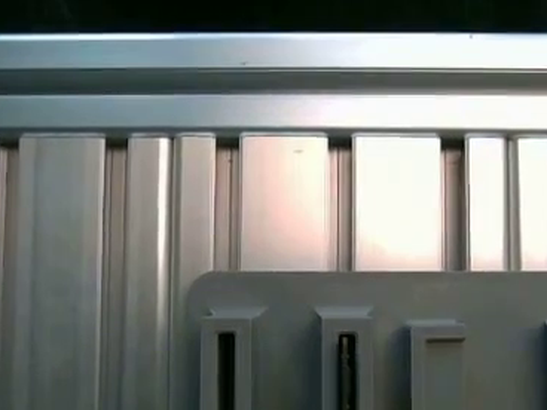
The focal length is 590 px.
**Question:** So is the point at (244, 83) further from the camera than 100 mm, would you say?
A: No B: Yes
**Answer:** B

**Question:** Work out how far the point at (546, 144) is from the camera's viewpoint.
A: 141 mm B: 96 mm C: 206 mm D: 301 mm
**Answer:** C

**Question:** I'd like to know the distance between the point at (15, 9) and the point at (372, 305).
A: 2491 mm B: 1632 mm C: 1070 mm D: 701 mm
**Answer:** C

